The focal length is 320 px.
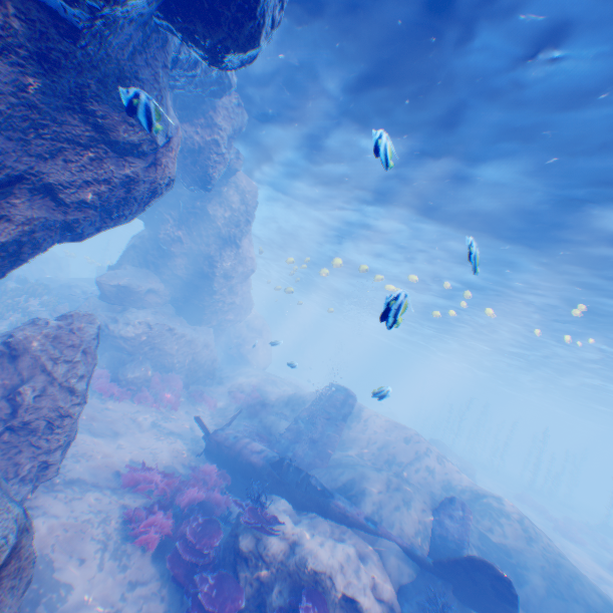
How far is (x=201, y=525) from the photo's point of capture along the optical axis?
27.1 ft

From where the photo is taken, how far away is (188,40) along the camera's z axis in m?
5.14

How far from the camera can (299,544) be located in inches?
310

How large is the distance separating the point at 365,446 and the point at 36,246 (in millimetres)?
14875

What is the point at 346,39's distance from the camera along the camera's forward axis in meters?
8.30

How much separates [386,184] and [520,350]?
2532cm

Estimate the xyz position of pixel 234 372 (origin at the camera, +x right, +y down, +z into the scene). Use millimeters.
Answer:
(-5561, 5101, 24837)

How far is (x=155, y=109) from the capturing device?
4372mm

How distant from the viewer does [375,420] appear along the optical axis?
17234mm

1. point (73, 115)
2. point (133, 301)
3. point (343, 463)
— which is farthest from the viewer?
point (133, 301)

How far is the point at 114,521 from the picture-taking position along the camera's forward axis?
815 centimetres

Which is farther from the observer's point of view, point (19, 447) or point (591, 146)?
point (591, 146)

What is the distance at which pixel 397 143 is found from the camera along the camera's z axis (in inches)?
438

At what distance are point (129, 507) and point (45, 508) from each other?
1.88 meters

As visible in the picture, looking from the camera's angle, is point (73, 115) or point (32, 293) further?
point (32, 293)

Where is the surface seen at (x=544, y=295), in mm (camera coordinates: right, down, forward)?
(12969, -606, 17429)

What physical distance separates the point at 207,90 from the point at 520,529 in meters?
18.2

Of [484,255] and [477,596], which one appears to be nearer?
[477,596]

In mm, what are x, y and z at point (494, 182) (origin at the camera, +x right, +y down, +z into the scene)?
(6442, -4271, 10949)

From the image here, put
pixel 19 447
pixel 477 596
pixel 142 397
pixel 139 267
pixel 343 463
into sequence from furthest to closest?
1. pixel 139 267
2. pixel 142 397
3. pixel 343 463
4. pixel 477 596
5. pixel 19 447

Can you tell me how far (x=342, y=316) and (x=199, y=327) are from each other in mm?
39735

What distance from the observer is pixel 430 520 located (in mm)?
10011

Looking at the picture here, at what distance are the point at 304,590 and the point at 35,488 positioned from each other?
629cm
